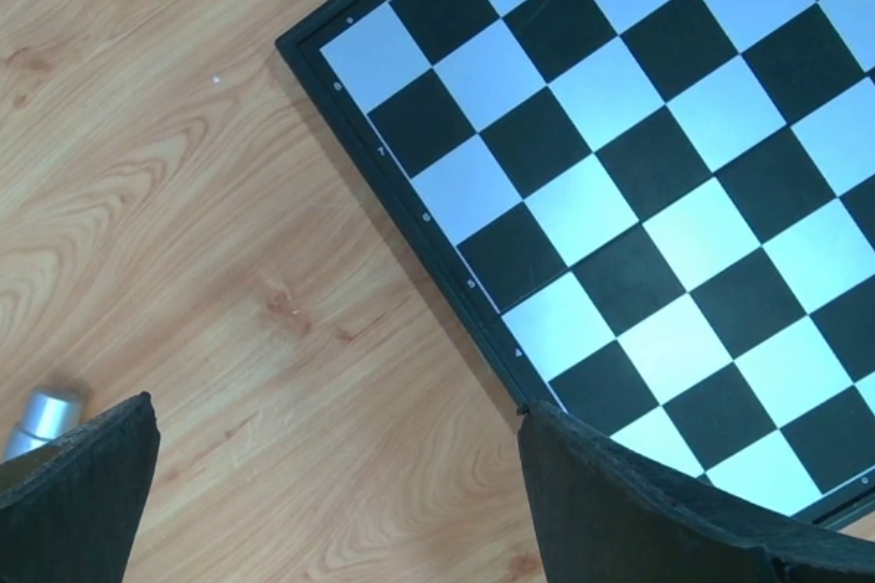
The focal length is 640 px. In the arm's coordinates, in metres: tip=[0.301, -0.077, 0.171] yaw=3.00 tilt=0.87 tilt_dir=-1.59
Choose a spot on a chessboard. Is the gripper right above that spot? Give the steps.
Chessboard: at (649, 150)
Where the gripper would land: (383, 364)
Error right in the picture ~ 0.114 m
Error up in the picture ~ 0.096 m
Picture right, in the arm's axes = (cos(yaw), sin(yaw)) = (cos(3.00), sin(3.00)) = (-0.990, 0.141)
Picture up, in the arm's axes = (-sin(yaw), cos(yaw)) = (-0.141, -0.990)
Move = error right * picture right + error up * picture up = 0.114 * (-0.990, 0.141) + 0.096 * (-0.141, -0.990) = (-0.126, -0.079) m
Goal = tip + move = (0.301, -0.077) + (-0.126, -0.079) = (0.175, -0.156) m
Length of the move = sqrt((-0.126)**2 + (-0.079)**2) = 0.149 m
Lined up (within 0.02 m)? 0.149 >= 0.02, so no
